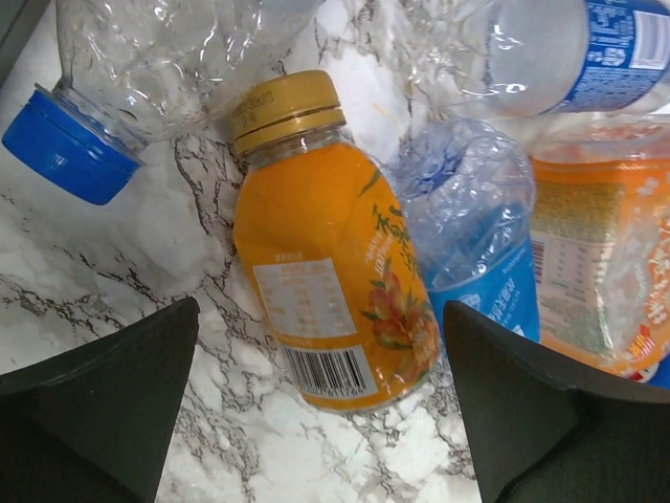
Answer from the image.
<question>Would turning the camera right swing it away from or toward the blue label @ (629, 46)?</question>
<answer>toward</answer>
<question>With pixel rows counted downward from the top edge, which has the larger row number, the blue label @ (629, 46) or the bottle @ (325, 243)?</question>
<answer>the bottle</answer>
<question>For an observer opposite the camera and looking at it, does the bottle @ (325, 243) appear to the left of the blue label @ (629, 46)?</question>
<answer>no</answer>
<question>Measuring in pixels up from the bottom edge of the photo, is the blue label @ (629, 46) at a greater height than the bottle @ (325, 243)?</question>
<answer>yes</answer>
